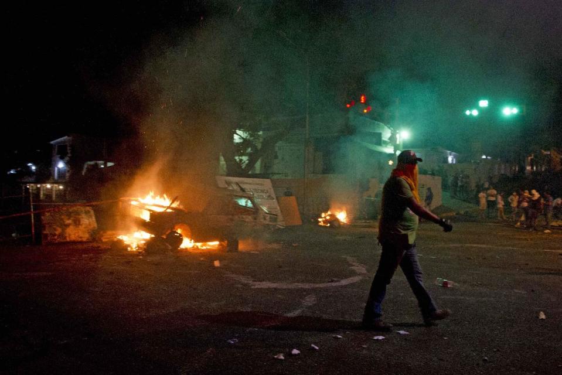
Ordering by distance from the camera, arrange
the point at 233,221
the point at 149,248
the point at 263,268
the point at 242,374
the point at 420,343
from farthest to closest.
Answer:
the point at 233,221 > the point at 149,248 > the point at 263,268 > the point at 420,343 > the point at 242,374

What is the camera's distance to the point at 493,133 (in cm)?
4944

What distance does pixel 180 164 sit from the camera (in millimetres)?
18312

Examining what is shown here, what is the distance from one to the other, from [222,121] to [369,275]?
13586 mm

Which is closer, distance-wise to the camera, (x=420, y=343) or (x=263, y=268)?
(x=420, y=343)

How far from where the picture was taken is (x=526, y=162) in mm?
42094

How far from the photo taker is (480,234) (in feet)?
48.3

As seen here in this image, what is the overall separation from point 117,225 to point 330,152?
15797 millimetres

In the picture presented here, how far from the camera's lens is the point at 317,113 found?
85.8 feet

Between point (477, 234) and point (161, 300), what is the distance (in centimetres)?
1203

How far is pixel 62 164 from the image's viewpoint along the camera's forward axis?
35.8m

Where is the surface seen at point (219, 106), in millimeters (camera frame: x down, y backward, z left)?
(-3433, -18625, 2622)

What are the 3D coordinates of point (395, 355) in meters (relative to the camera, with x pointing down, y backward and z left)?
(1.45, -3.77, -0.98)

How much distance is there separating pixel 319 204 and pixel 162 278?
13972 mm

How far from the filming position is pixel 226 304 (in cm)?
534

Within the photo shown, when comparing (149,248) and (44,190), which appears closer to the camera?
(149,248)

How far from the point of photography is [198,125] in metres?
18.4

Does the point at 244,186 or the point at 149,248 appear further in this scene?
the point at 244,186

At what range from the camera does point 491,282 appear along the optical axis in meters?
6.82

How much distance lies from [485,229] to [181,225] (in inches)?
470

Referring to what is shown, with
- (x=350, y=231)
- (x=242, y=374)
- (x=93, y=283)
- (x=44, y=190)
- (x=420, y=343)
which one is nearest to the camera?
(x=242, y=374)

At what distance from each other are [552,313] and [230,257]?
18.4 feet

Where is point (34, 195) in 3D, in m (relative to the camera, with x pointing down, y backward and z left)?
(0.19, -10.55, 5.94)
